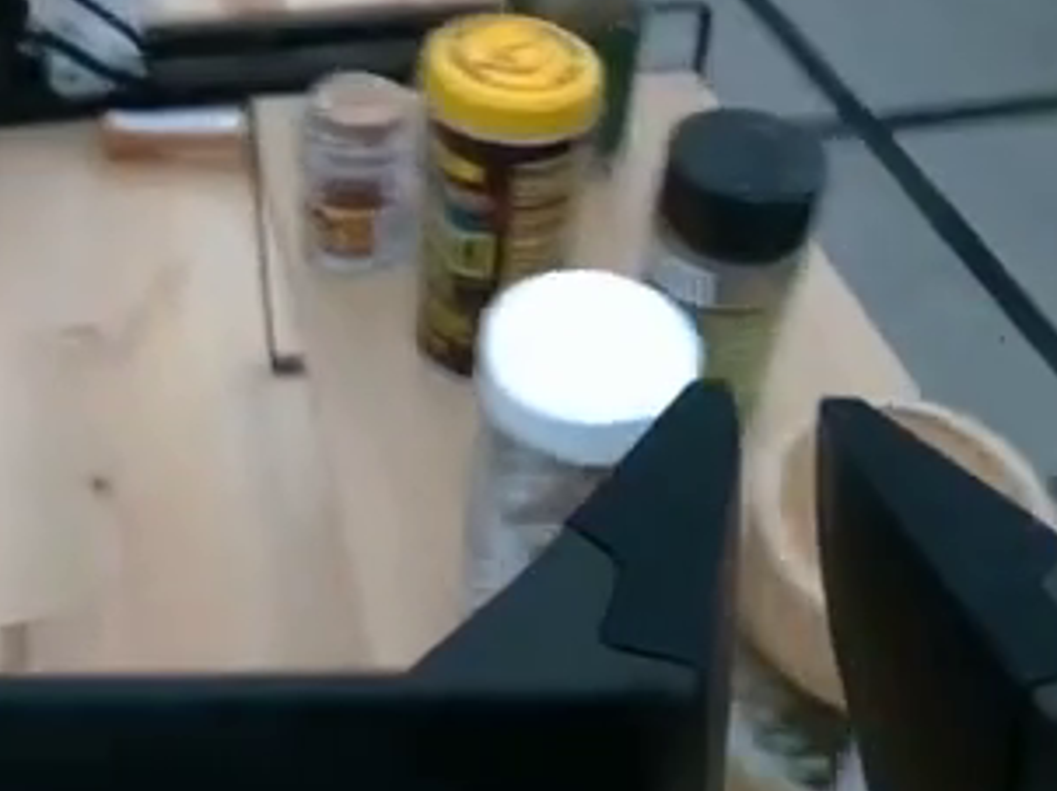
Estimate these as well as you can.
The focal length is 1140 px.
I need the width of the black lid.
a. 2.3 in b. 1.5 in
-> b.
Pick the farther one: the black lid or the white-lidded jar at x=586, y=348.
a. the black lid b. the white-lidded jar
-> a.
